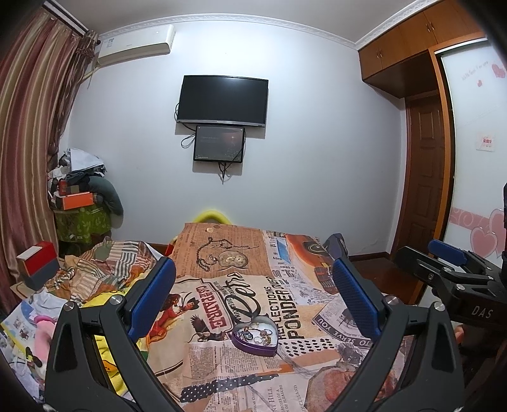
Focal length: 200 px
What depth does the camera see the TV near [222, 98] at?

About 1413 mm.

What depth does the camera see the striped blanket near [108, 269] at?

About 766 mm.

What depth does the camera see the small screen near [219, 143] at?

About 1481 mm.

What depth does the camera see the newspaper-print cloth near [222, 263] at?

About 774 mm.

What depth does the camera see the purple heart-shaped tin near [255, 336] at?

About 344 mm.

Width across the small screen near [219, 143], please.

About 392 mm.

